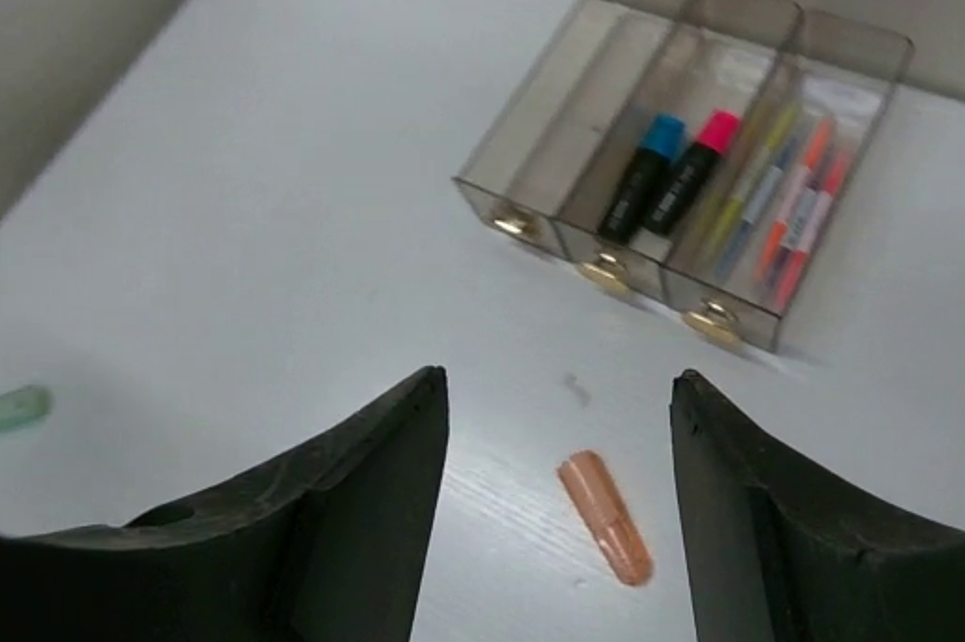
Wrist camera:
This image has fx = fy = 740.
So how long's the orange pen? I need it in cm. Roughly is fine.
9
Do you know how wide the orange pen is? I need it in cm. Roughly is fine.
3
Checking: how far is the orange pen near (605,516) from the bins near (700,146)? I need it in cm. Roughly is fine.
27
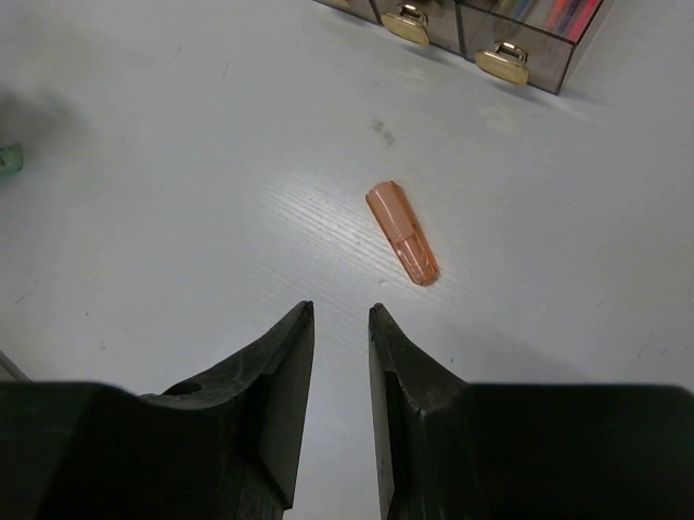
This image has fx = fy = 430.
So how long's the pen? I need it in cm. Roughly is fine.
9
